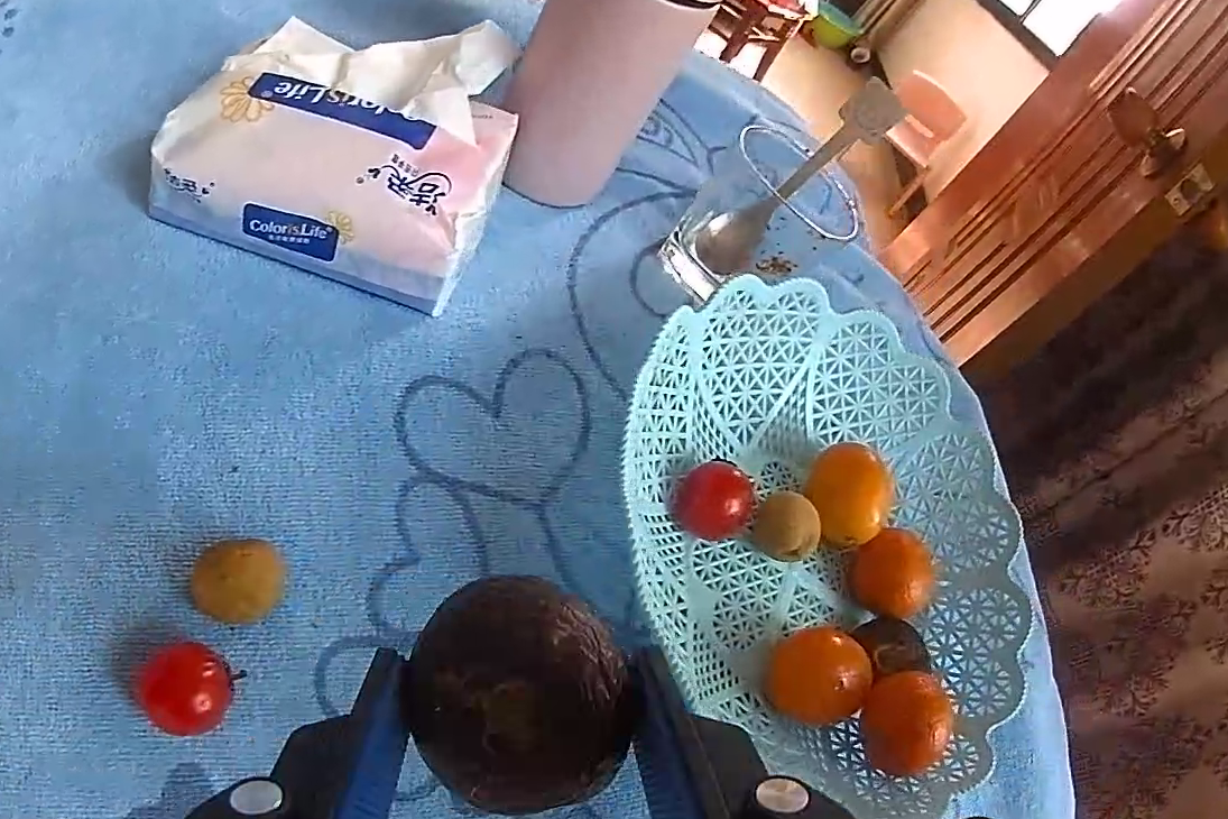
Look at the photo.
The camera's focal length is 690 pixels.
**With the cherry tomato at [714, 500] as the fixed target, is the dark fruit at [522, 712] moved down or up in the image?**
up

**Relative to the camera, is the dark fruit at [522, 712] closer or farther than the tissue pack?**
closer

**To reach where the dark fruit at [522, 712] sits, must the large orange at [814, 678] move closer to the camera or farther from the camera?**
closer

**To be horizontally centred in the wrist-camera photo, does the tissue pack need to move right or left?**
right

**Moving the dark fruit at [522, 712] toward the tissue pack: is that a move to the left or to the right in this view?**
left

**Can you tell me if the cherry tomato at [714, 500] is narrow enough for a gripper that opens to 0.07 metres? Answer yes or no.**
yes

